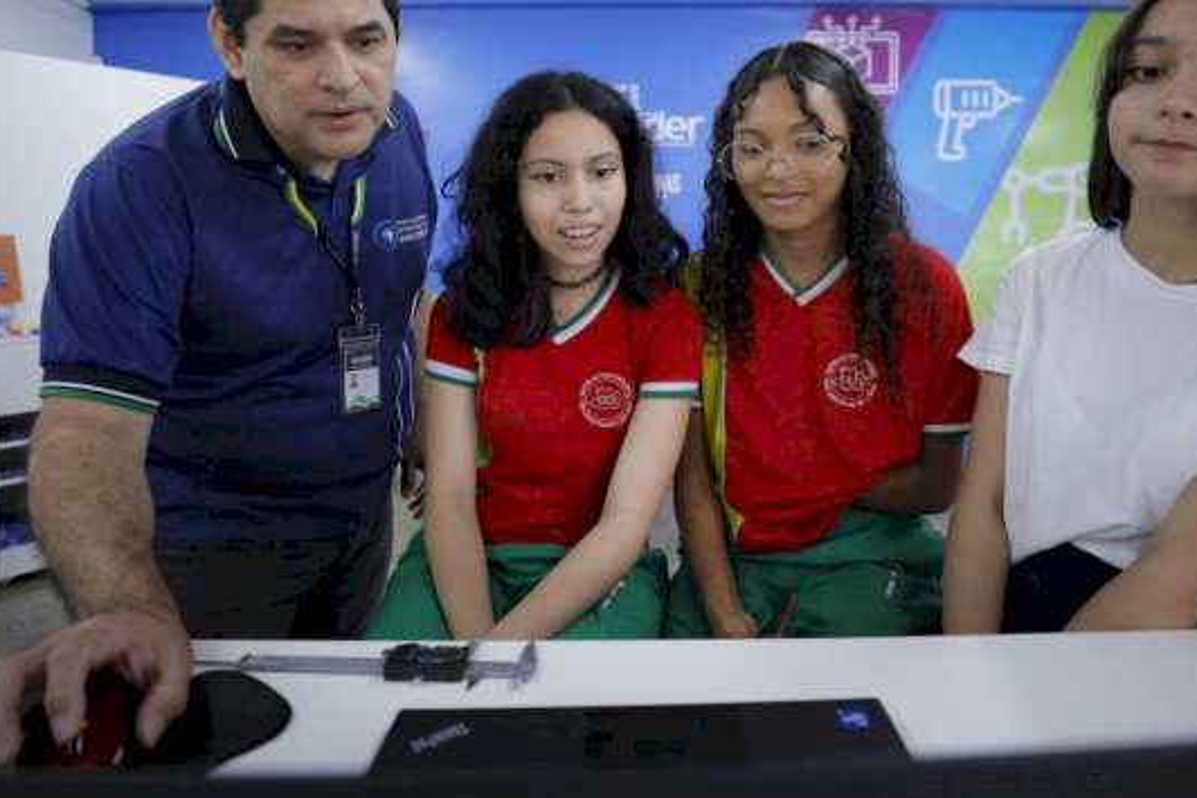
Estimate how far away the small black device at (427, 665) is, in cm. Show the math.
Endpoints: (382, 662), (471, 663)
Physical size: about 8.1 cm
Size in pixels = sqrt((471 - 382)^2 + (663 - 662)^2) = 89 px
Focal length: about 780 px
Depth = focal length * physical size / size in pixels = 780 * 8.1 / 89 = 71.0 cm
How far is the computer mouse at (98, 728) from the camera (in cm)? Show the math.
Endpoints: (26, 719), (135, 718)
Physical size: about 8.2 cm
Size in pixels = sqrt((135 - 26)^2 + (719 - 718)^2) = 109 px
Depth = focal length * physical size / size in pixels = 780 * 8.2 / 109 = 58.7 cm
